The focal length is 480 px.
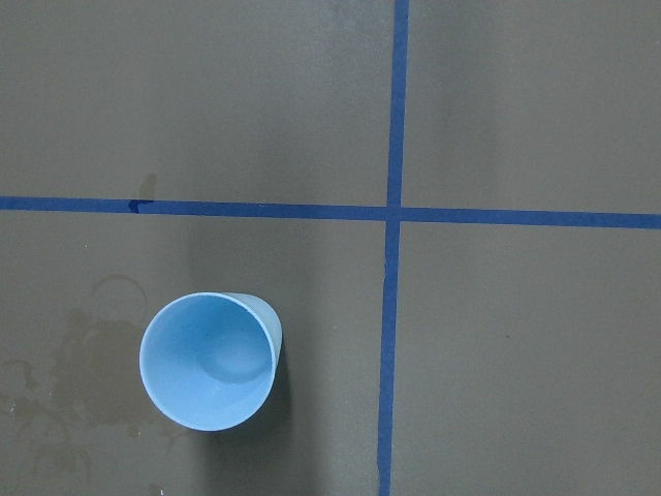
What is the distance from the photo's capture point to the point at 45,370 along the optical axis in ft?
1.168

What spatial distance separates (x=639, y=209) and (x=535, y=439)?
0.574ft

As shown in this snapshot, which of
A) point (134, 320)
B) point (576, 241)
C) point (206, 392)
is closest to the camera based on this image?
point (206, 392)

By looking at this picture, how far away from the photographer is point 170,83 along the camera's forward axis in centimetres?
34.5

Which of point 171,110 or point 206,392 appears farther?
point 171,110

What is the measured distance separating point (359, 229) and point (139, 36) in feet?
0.699

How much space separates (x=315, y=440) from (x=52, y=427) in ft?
0.652

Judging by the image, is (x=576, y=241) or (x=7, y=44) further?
(x=7, y=44)

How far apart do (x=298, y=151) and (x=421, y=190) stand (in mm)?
91

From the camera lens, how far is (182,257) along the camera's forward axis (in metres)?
0.348

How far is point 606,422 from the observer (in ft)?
1.083

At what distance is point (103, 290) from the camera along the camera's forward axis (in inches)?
13.87

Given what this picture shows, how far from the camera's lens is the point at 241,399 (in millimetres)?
298

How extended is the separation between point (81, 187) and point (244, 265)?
13.4 centimetres

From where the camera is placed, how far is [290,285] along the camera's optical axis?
0.343 meters

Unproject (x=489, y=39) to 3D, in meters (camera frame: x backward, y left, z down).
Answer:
(-0.330, -0.110, -0.143)

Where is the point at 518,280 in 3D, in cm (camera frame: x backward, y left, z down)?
(-33.2, -13.1, 2.4)

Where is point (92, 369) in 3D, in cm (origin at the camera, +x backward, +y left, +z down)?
(-35.4, 17.7, 9.2)

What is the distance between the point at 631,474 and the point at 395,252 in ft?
0.740

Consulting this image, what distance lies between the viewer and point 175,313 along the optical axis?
0.281 m

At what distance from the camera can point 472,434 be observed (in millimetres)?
336

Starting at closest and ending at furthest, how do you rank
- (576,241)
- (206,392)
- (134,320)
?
(206,392) → (576,241) → (134,320)

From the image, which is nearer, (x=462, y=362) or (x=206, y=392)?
(x=206, y=392)
